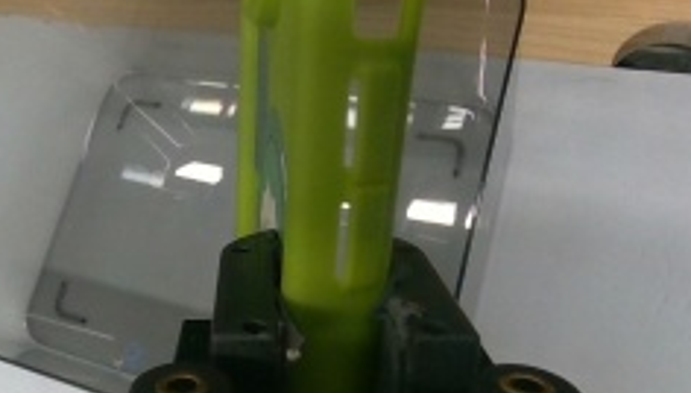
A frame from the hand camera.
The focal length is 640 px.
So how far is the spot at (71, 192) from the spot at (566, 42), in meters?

Around 0.270 meters.

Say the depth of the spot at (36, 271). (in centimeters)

Looks like 33.0 centimeters.

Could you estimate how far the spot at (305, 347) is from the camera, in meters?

It's 0.086 meters away.

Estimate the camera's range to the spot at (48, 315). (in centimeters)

Close to 31.9 centimeters.

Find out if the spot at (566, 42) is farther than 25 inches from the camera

no

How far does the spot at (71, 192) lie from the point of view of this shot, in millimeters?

I'd say 344 millimeters.

